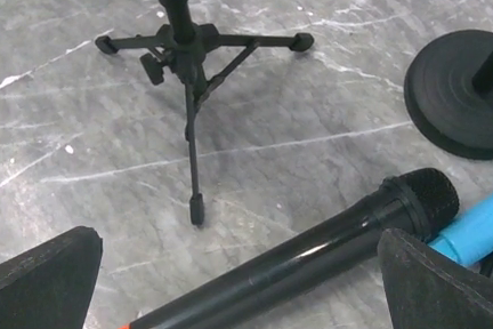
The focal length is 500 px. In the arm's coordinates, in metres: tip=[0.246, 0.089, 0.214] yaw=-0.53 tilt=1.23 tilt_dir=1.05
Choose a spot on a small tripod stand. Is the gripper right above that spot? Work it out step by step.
Small tripod stand: at (183, 43)
Where the gripper would land: (256, 306)
Gap right in the picture: about -0.045 m
Gap up in the picture: about 0.157 m
Picture right, in the arm's axes = (cos(yaw), sin(yaw)) = (cos(-0.53), sin(-0.53)) = (0.863, -0.506)
Picture up, in the arm's axes = (-sin(yaw), cos(yaw)) = (0.506, 0.863)
Move = gap right * picture right + gap up * picture up = -0.045 * (0.863, -0.506) + 0.157 * (0.506, 0.863) = (0.041, 0.158) m
Goal = tip + move = (0.246, 0.089) + (0.041, 0.158) = (0.287, 0.247) m
Distance to move = sqrt(0.041^2 + 0.158^2) = 0.163 m
Lined up (within 0.02 m)? 0.163 >= 0.02, so no
